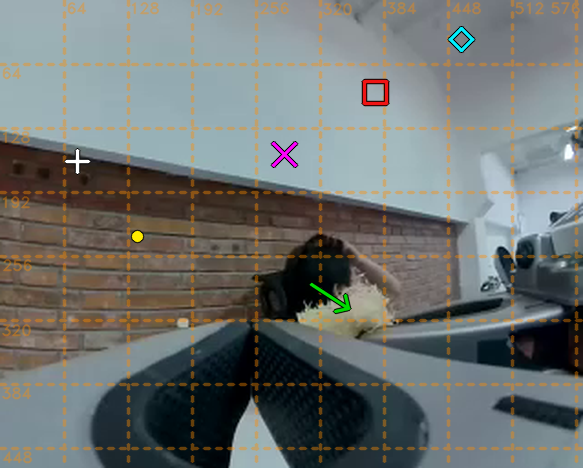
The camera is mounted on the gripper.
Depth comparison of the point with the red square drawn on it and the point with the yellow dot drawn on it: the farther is the point with the red square drawn on it.
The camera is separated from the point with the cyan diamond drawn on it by 2081 mm.
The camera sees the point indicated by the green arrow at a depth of 151 mm.
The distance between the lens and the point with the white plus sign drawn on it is 655 mm.
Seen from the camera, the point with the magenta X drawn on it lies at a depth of 1013 mm.
